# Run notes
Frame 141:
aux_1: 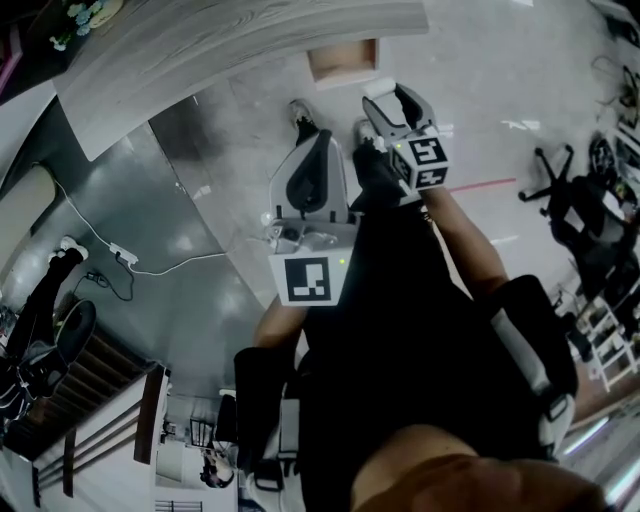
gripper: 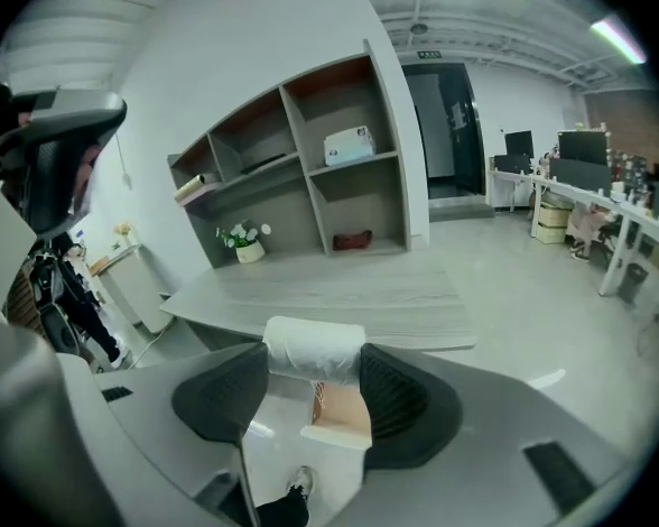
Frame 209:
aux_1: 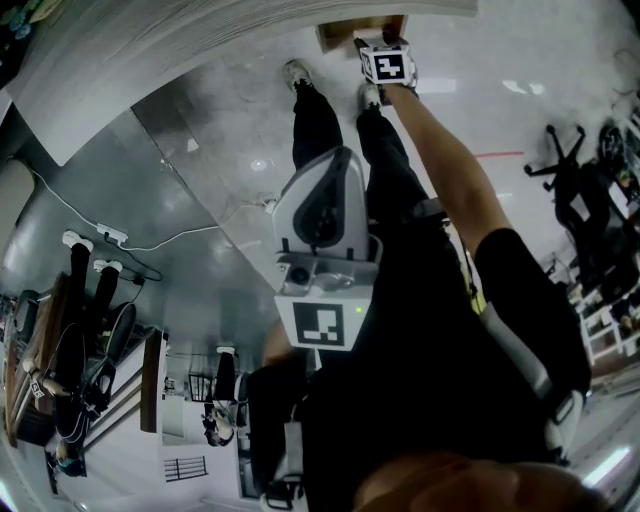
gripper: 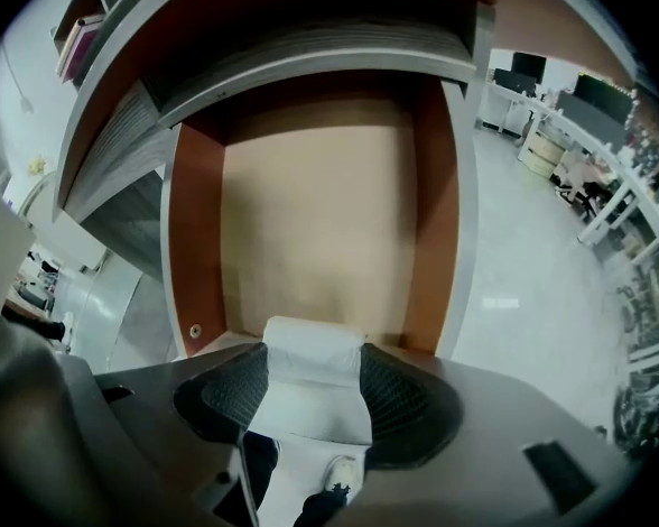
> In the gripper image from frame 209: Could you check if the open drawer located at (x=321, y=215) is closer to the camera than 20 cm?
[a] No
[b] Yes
b
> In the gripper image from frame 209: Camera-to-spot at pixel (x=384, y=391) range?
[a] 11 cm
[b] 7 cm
b
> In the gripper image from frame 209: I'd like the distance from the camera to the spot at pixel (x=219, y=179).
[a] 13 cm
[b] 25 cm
a
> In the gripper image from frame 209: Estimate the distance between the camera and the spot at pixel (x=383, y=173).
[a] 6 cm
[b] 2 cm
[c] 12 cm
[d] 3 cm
c
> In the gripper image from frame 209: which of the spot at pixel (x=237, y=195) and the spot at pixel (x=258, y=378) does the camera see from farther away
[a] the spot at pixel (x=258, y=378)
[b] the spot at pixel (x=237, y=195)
b
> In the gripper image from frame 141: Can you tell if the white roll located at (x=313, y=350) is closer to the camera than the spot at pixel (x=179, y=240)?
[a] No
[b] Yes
b
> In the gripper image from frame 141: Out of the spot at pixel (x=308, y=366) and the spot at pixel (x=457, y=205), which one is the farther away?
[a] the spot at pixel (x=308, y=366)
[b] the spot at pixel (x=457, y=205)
b
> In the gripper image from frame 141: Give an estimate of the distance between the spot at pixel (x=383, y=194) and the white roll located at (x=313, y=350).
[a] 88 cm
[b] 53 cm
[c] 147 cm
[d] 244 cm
b
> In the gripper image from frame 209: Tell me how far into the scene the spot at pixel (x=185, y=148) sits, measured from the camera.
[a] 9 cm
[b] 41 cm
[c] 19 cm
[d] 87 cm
a
